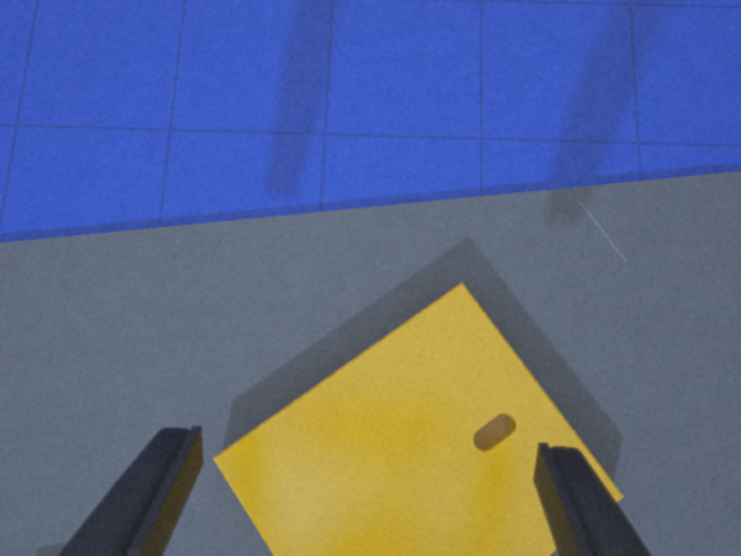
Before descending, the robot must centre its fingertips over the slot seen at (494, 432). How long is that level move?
2.9 centimetres
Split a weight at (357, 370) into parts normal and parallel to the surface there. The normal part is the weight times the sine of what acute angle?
90 deg
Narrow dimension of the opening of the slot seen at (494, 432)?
0.5 centimetres
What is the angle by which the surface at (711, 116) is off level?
0 deg
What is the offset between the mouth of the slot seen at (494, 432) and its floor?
0.5 centimetres
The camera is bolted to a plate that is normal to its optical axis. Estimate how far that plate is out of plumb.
77 deg
